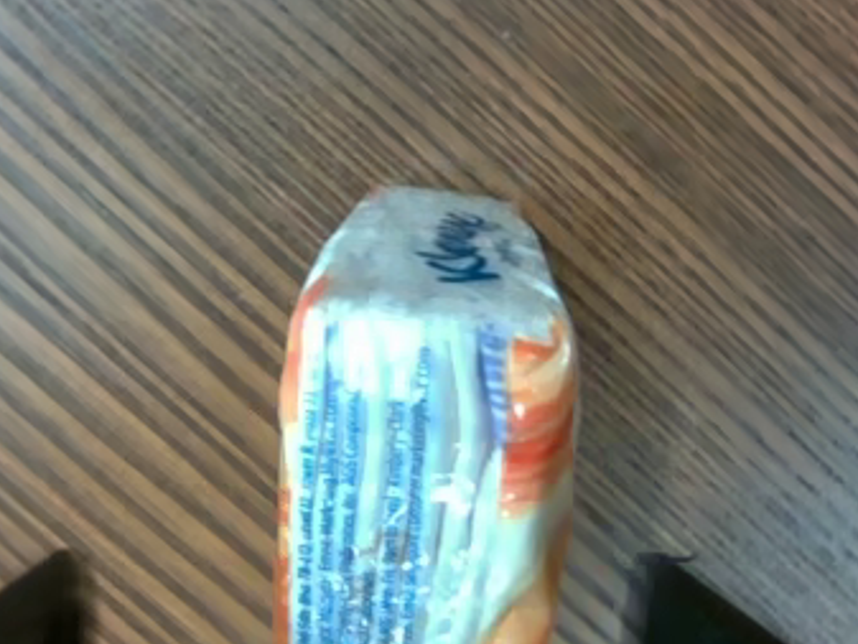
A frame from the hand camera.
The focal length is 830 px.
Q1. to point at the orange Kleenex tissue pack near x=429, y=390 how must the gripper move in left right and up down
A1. right by 0.006 metres, up by 0.032 metres

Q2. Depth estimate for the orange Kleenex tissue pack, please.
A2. 0.074 metres

